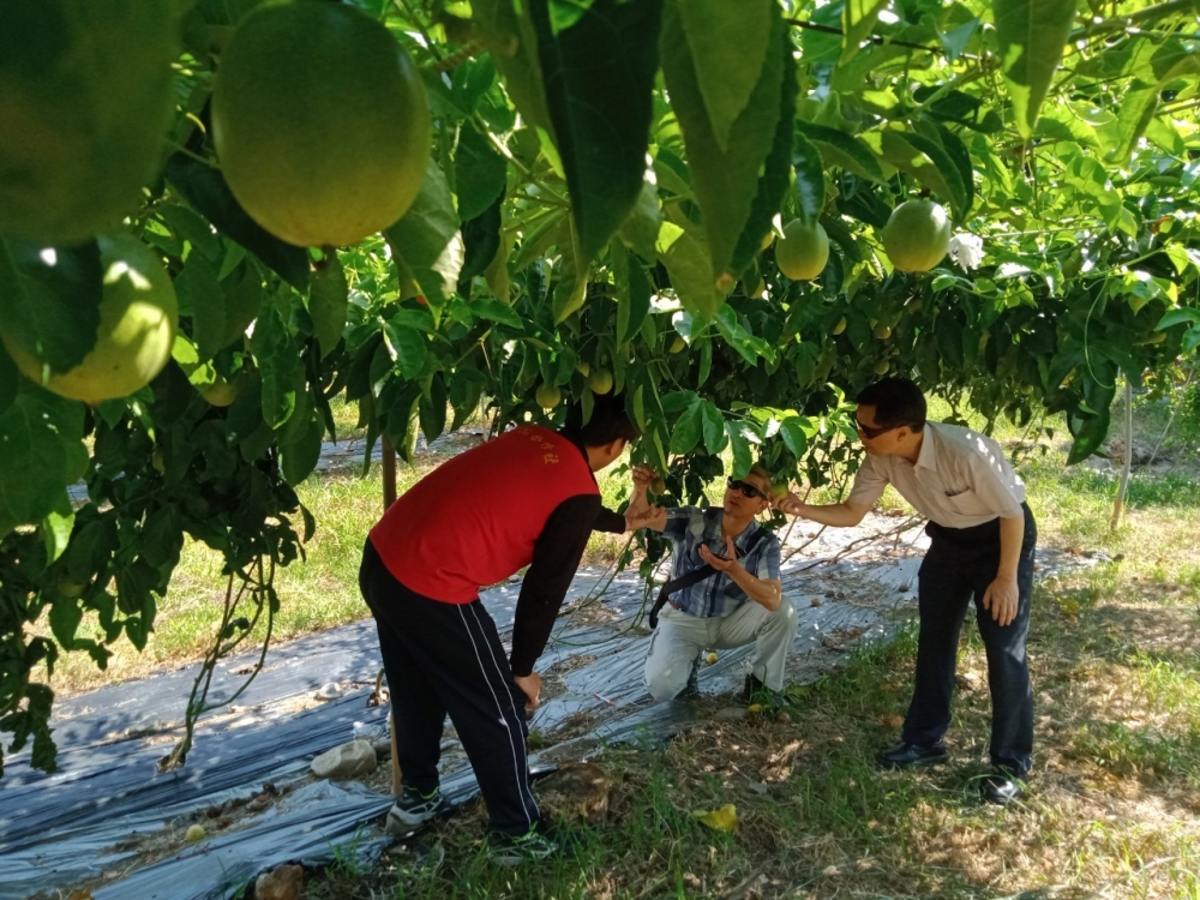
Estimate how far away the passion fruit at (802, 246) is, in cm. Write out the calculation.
Endpoints: (799, 219), (799, 280)
Real size: about 9.0 cm
Size in the image = 280 - 219 = 61 px
Focal length: about 900 px
Distance = focal length * real size / size in the image = 900 * 9.0 / 61 = 132.8 cm
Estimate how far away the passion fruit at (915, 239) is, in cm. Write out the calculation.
Endpoints: (915, 198), (915, 272)
Real size: about 11.8 cm
Size in the image = 272 - 198 = 74 px
Distance = focal length * real size / size in the image = 900 * 11.8 / 74 = 143.5 cm
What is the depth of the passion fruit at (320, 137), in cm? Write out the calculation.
Endpoints: (320, 0), (320, 246)
Real size: about 13.5 cm
Size in the image = 246 - 0 = 246 px
Distance = focal length * real size / size in the image = 900 * 13.5 / 246 = 49.4 cm
